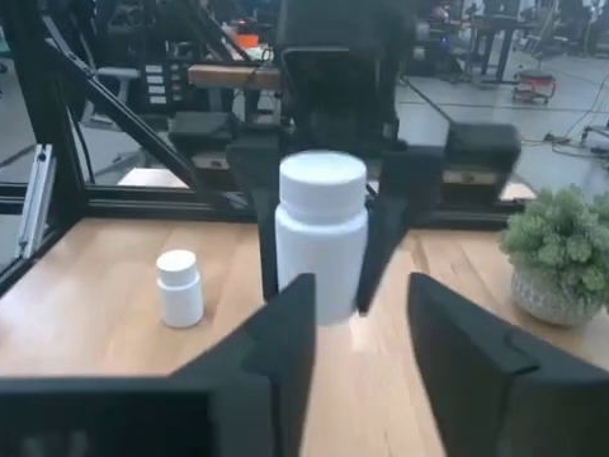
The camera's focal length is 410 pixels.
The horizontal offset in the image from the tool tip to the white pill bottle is 0.013 m to the left.
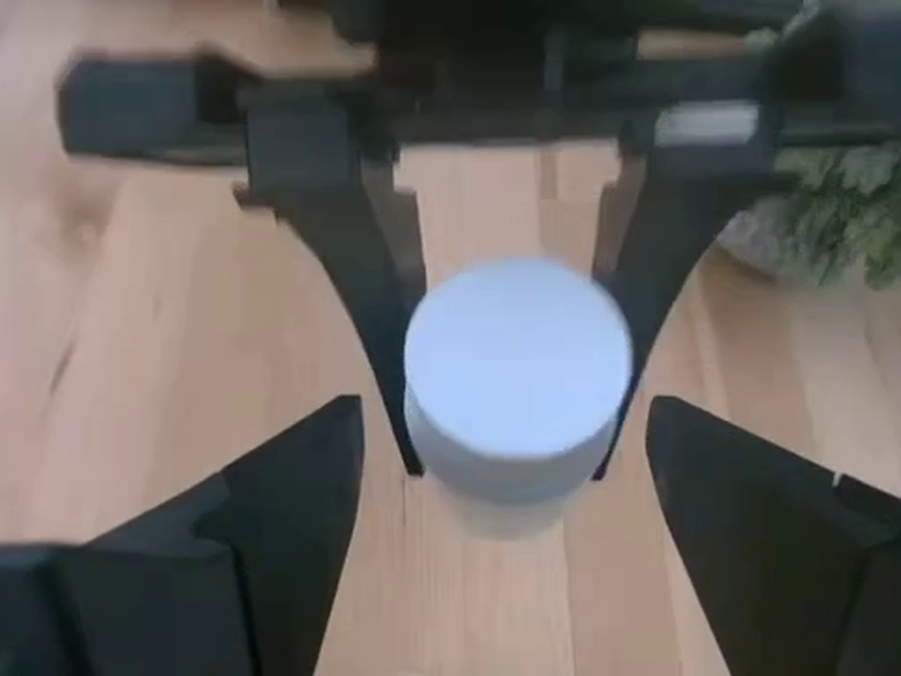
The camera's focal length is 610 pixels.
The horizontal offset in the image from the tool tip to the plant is 0.182 m to the right.
